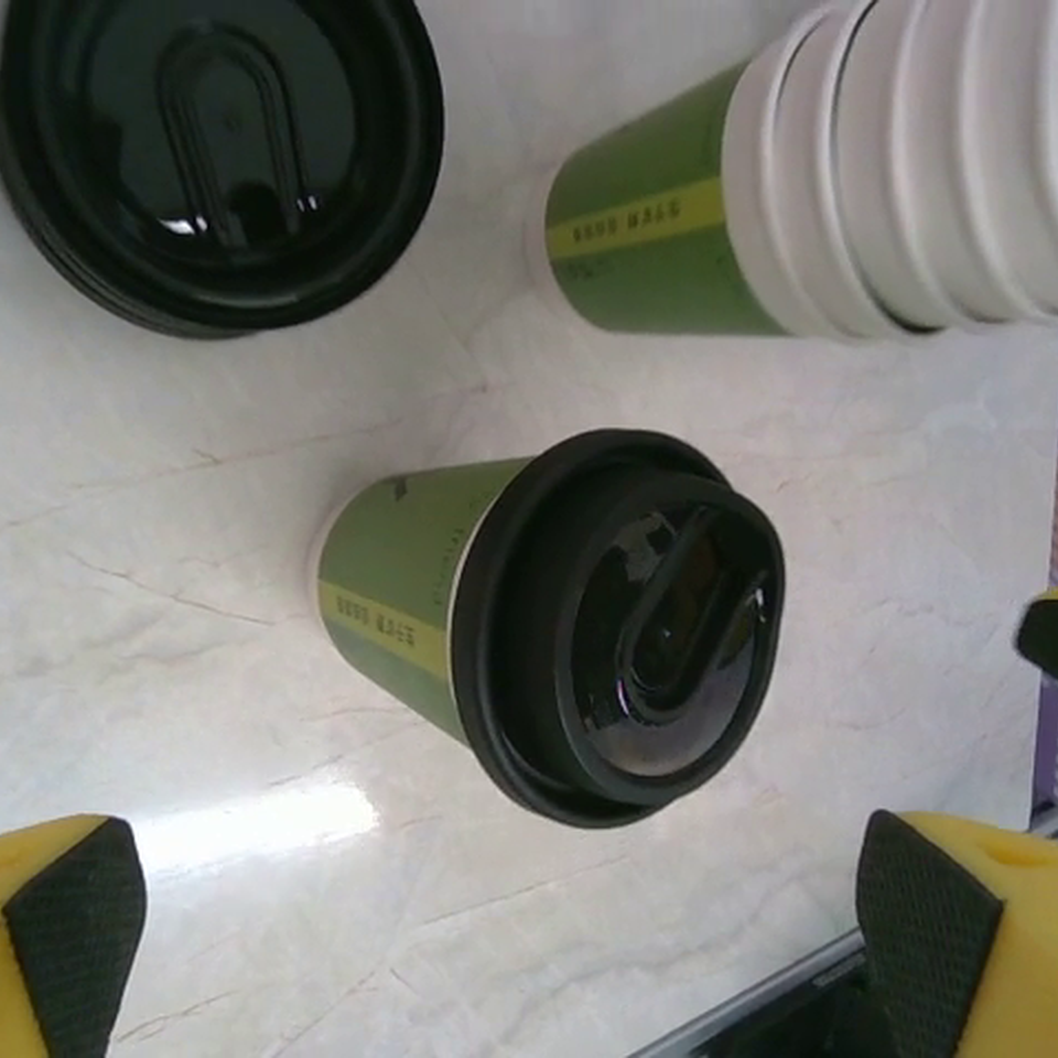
Prompt: If a gripper meant to grasp the leftmost of the cup or the black lid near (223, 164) in the image slipped onto the other one, which did it end up grasping?
Response: the cup

Prompt: To crop away whatever lies beyond the cup, on the side opposite the black lid, which edge of the image would you trim, right or left?
Response: right

